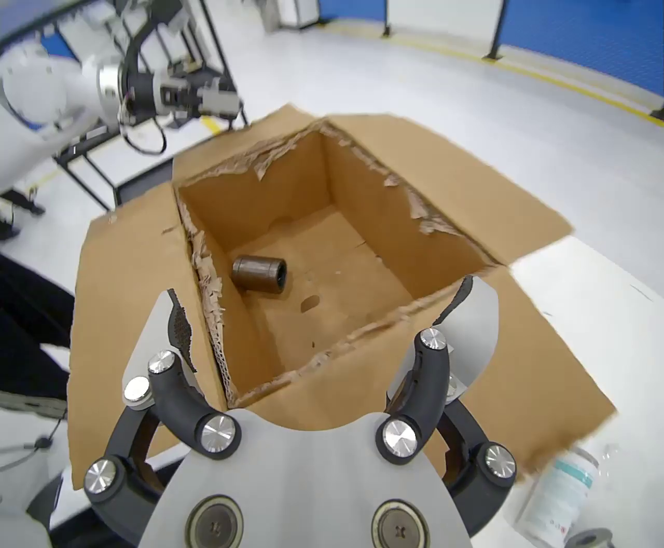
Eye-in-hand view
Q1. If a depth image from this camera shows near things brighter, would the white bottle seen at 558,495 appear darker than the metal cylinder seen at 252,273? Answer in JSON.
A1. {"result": "no"}

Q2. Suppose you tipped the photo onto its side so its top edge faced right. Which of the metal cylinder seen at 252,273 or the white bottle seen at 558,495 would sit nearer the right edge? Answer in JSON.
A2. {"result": "the metal cylinder"}

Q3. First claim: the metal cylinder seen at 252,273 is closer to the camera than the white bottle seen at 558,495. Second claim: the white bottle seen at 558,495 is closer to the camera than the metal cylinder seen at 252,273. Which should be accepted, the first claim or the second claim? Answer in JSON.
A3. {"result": "the second claim"}

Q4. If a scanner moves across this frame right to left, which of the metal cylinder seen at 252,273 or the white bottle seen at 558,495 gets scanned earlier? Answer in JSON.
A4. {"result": "the white bottle"}

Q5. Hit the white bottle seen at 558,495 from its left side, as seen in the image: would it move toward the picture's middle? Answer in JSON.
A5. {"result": "no"}

